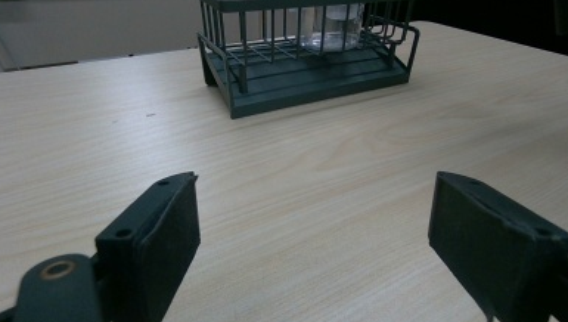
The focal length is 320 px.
Query: What distance is point (46, 300) from the camera at?
Result: About 5.4 centimeters.
Query: Give me the depth of point (226, 262).
Result: About 18.1 centimeters.
Query: Estimate how far from the lens point (98, 166) is.
Result: About 25.2 centimeters.
Query: does point (204, 172) exceed 50 centimeters in distance from the camera
Return a boolean.
Result: False
Query: What's the z-distance of point (285, 260) from the camera?
Result: About 18.2 centimeters.
Query: distance between point (39, 45) and point (226, 262)?
Result: About 195.6 centimeters.
Query: How far from the camera would you say point (39, 45) is?
Result: About 160.7 centimeters.
Query: Could you check if point (452, 245) is closer to the camera than 20 centimeters? Return a boolean.
Result: True
